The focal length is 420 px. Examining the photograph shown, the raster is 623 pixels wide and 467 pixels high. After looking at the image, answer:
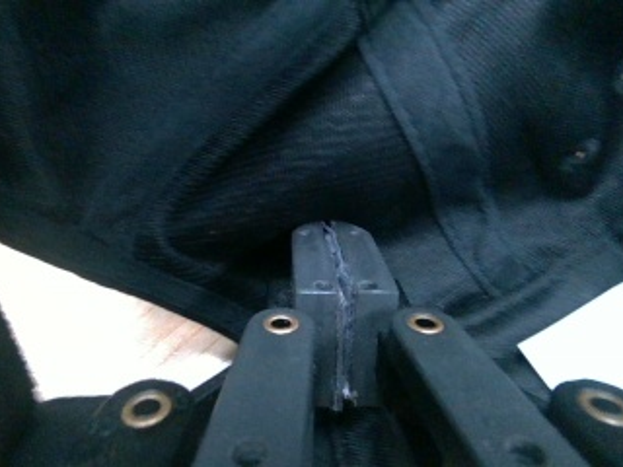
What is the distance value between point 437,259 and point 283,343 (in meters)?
0.09

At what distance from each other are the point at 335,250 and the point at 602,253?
12.2 cm

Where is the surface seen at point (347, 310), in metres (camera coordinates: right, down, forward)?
(0.007, 0.015, 0.083)

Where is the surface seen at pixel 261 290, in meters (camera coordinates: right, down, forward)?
(-0.014, 0.016, 0.116)

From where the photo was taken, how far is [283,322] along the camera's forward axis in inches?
2.97

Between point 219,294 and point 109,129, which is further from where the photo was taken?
point 219,294

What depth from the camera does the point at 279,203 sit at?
0.11 meters

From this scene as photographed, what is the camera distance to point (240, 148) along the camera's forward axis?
4.43 inches

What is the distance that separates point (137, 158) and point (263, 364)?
58mm

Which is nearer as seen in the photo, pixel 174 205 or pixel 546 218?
pixel 174 205

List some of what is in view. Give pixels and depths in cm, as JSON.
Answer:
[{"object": "cap", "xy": [277, 127], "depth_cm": 12.2}]

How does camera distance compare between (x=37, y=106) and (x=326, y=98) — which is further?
(x=326, y=98)

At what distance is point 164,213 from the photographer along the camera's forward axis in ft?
0.32

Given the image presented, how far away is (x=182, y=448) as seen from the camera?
0.182 ft

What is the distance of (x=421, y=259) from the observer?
139 millimetres

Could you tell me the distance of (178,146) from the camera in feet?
0.31

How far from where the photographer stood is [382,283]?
8.5 centimetres
